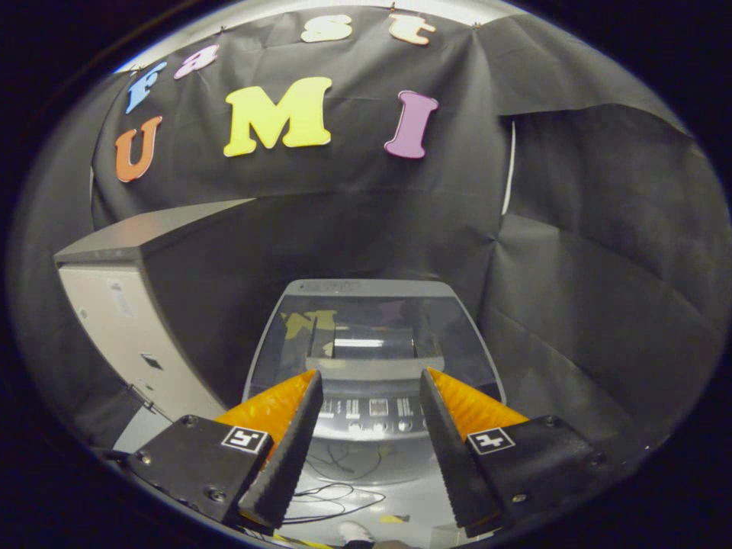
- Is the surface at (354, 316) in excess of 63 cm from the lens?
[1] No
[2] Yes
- 1
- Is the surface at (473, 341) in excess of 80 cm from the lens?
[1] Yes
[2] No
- 2
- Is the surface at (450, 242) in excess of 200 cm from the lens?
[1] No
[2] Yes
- 1
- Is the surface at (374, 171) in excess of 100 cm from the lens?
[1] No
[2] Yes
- 1
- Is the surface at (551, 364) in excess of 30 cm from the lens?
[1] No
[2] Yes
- 2
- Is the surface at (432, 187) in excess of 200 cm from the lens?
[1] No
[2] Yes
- 1
